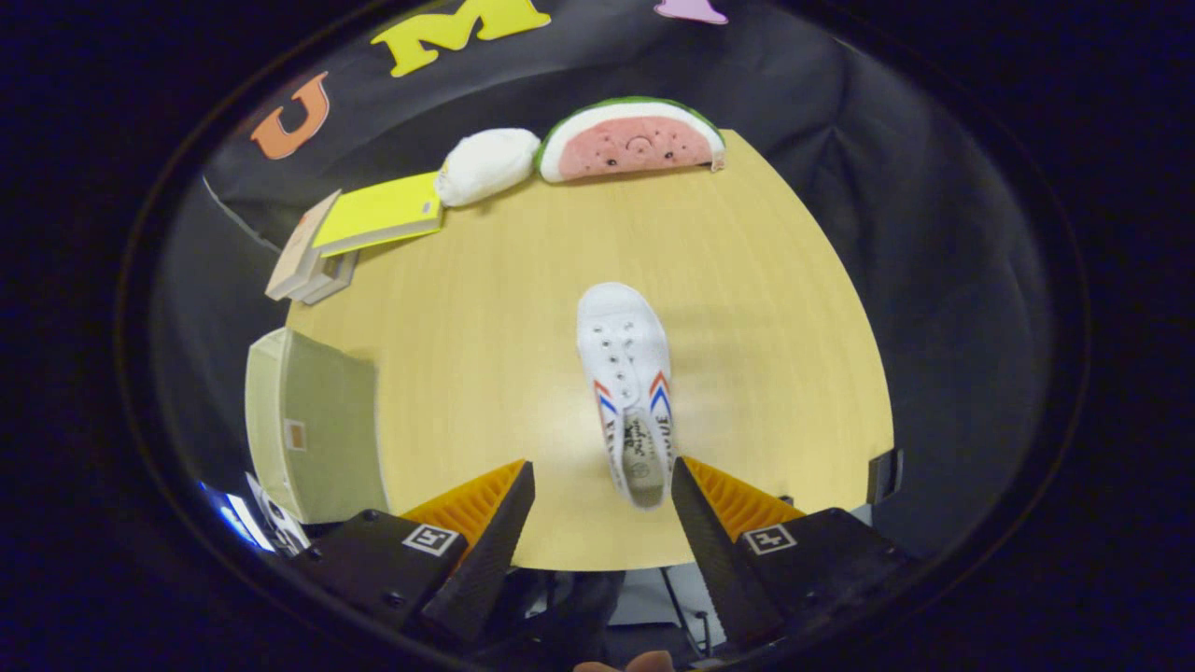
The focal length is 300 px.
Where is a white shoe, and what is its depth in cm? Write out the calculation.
Pixel: (620, 329)
Edges: (597, 404), (668, 385)
Size in the image = √((668 − 597)² + (404 − 385)²) = 73 px
Real size ≈ 6.2 cm
Depth = focal length × real size ÷ size in the image = 300 × 6.2 ÷ 73 = 25.5 cm
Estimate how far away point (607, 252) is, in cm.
34.0
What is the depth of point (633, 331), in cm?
27.1
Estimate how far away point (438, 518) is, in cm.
7.9
